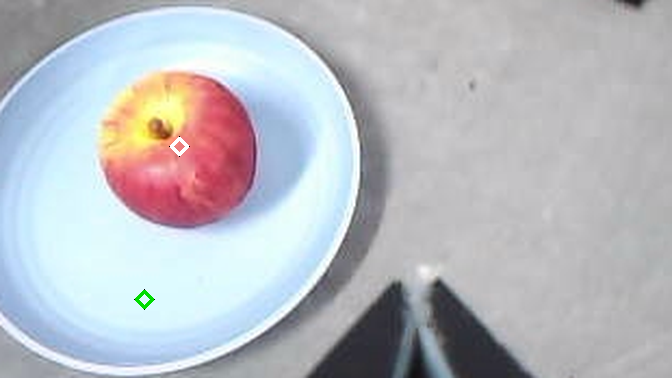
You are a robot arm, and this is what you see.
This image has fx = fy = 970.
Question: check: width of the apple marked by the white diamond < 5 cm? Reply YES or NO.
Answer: NO

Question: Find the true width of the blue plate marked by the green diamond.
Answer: Around 20.0 cm

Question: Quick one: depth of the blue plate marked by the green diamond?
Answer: Around 47.5 cm

